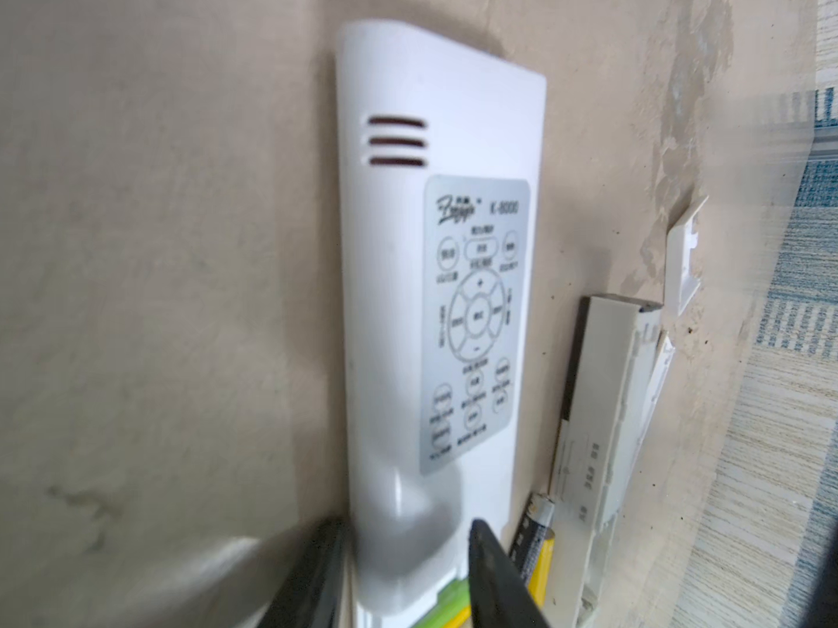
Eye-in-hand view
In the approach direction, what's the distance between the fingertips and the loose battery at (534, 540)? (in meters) About 0.042 m.
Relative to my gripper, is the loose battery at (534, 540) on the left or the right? Right.
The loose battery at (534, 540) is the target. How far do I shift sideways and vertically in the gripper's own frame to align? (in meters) Right 0.055 m and down 0.059 m.
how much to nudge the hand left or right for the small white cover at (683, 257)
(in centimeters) Right 16.3 cm.
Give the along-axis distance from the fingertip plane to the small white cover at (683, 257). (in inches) About 5.9 in.
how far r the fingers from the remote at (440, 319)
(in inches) About 2.1 in.
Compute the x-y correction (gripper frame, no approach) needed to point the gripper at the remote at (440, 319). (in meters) Right 0.009 m and up 0.051 m.
